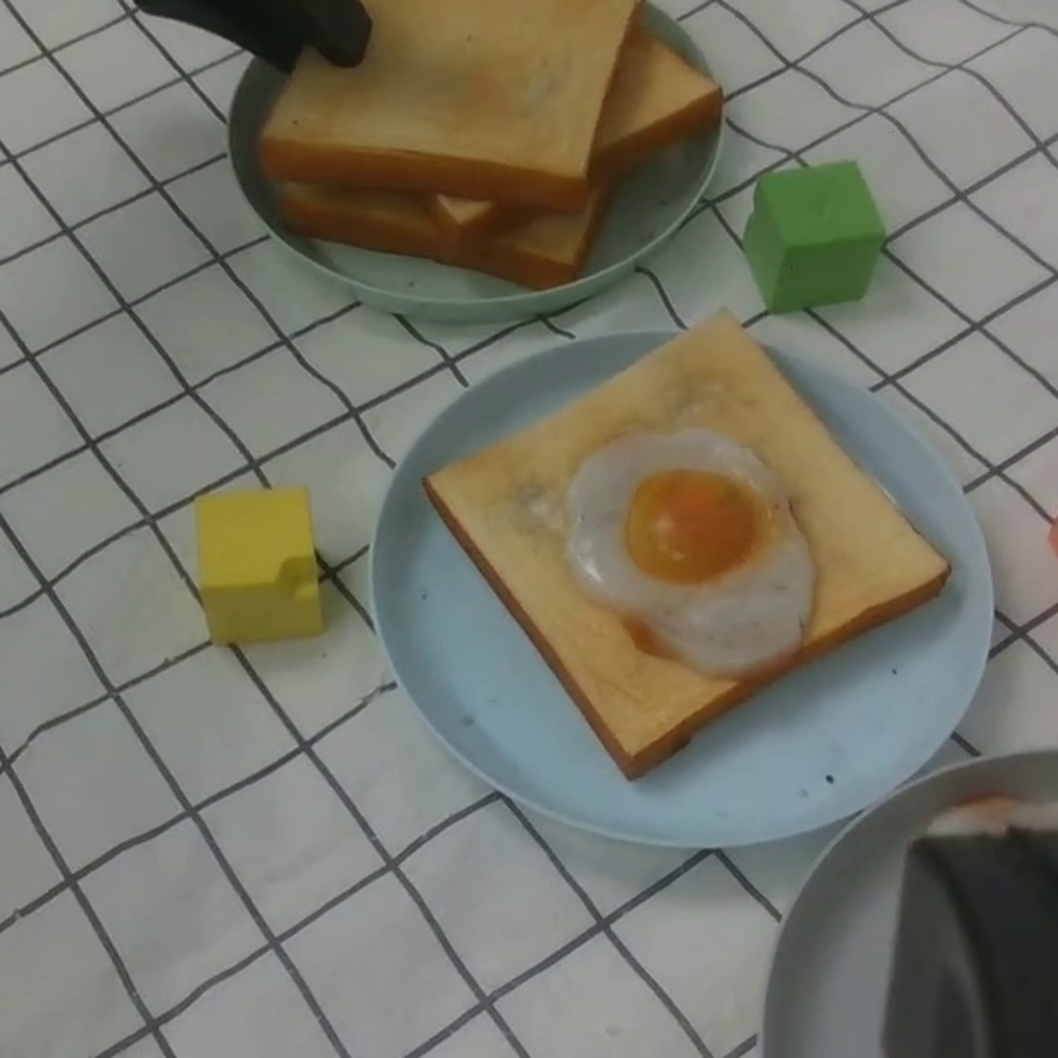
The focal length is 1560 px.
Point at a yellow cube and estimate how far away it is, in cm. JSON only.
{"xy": [255, 524], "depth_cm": 47.9}
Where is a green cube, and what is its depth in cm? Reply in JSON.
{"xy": [814, 235], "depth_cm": 52.9}
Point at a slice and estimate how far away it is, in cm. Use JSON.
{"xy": [707, 381], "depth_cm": 50.4}
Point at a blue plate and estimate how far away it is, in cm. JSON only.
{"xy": [845, 726], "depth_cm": 46.5}
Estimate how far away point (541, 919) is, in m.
0.440
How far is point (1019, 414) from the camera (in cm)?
52.6
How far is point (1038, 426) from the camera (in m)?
0.523
